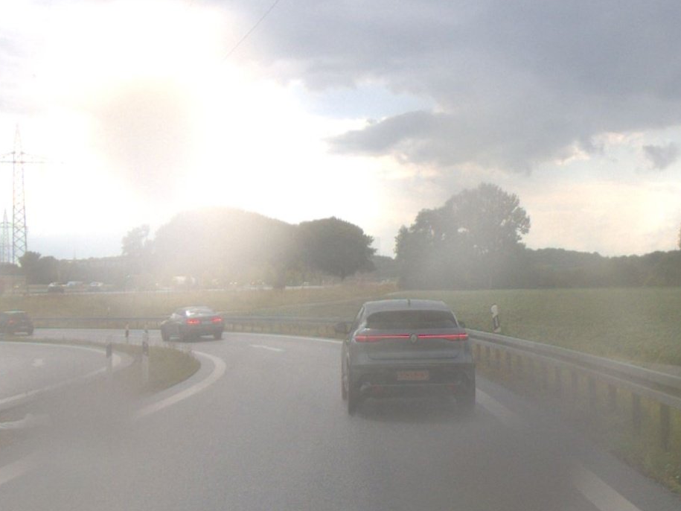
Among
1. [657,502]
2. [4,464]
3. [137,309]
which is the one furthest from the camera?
[137,309]

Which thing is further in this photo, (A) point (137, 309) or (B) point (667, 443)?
(A) point (137, 309)

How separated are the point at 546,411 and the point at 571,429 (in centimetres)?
101

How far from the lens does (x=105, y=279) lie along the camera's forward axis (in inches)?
989

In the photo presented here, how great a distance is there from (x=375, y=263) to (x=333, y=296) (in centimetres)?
67

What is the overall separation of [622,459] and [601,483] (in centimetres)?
151

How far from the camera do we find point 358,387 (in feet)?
50.3

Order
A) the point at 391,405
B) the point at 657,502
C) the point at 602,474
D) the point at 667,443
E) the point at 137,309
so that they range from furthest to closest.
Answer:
1. the point at 137,309
2. the point at 391,405
3. the point at 667,443
4. the point at 602,474
5. the point at 657,502

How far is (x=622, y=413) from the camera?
596 inches

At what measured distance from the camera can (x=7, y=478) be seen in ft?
33.9

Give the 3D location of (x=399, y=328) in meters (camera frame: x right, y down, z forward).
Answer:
(0.75, 0.88, 15.37)

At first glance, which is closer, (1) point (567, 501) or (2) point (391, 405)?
(1) point (567, 501)

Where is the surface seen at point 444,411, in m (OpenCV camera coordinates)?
(1.33, 1.91, 15.33)

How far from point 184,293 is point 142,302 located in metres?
0.86

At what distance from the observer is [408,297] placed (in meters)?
15.4

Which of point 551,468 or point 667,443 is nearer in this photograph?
point 551,468

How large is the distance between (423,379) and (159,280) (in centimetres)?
1126

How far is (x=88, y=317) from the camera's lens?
25.0m

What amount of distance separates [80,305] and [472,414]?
1216cm

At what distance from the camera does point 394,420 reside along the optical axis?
1522 centimetres

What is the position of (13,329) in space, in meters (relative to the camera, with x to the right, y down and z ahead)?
(-20.05, 4.38, 74.97)

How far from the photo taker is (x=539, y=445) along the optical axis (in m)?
12.4

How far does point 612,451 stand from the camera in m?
11.8
